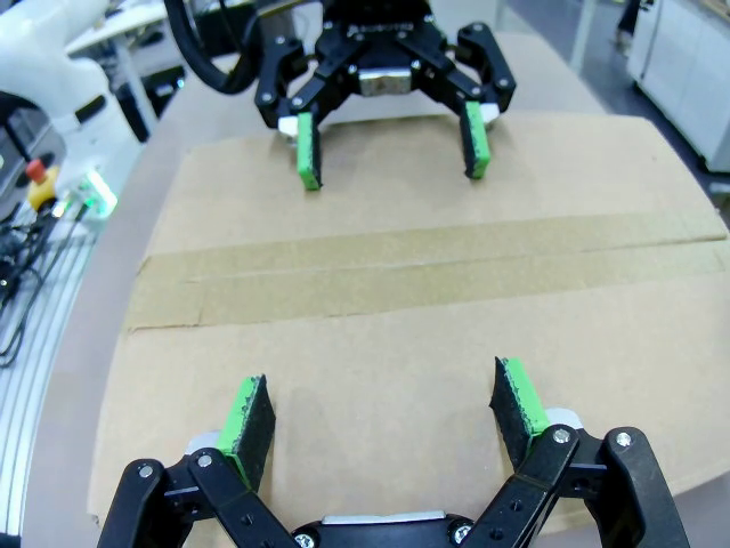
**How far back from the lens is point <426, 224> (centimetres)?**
Around 20cm.

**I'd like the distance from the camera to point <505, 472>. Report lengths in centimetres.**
13cm from the camera.

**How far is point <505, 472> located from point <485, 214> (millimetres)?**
Close to 125mm.

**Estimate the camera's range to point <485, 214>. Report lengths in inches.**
Around 8in.

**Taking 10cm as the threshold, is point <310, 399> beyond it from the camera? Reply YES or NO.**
YES

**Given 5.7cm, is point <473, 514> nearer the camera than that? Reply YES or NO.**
NO

